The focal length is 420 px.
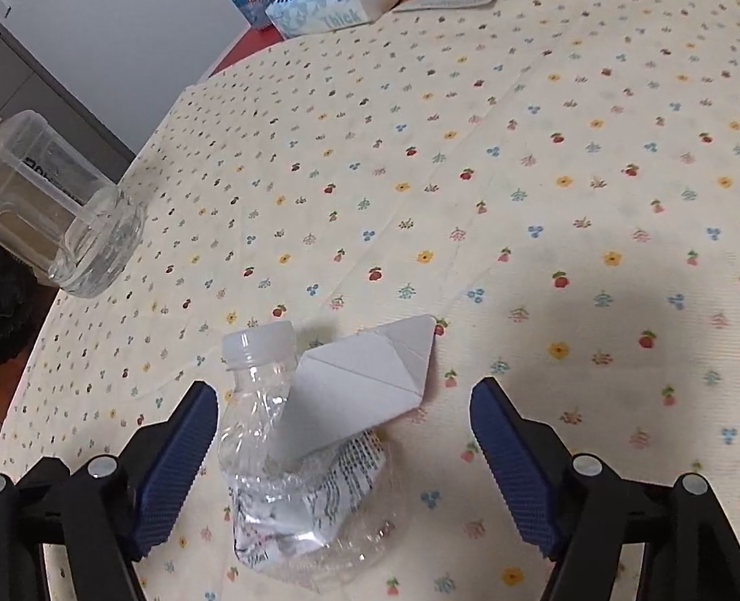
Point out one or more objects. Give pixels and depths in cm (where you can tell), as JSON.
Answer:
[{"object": "crushed clear plastic bottle", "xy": [301, 473]}, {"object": "folded white paper", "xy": [361, 378], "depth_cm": 14.9}, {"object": "flowered tablecloth", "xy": [577, 189], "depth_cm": 17.8}]

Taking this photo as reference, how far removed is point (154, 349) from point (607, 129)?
31.3 centimetres

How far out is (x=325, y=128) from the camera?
11.49 inches

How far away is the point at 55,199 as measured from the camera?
27.4cm

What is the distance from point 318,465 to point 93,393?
23.6cm

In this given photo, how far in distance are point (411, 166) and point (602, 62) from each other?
0.152 metres

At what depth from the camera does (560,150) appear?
7.56 inches

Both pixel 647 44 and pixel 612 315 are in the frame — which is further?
pixel 647 44

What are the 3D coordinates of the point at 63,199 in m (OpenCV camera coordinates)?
(-0.265, -0.084, 0.281)

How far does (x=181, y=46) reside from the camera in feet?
3.133

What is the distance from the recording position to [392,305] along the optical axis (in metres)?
0.193

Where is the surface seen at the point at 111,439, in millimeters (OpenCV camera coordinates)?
(-176, 100, 236)

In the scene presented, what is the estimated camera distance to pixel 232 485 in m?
0.150

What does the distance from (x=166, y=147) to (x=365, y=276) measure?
37.0cm

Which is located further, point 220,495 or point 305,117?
point 305,117

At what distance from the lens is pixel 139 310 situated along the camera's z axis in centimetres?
28.9

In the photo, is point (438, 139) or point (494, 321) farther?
point (438, 139)

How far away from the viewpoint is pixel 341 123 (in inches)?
11.21
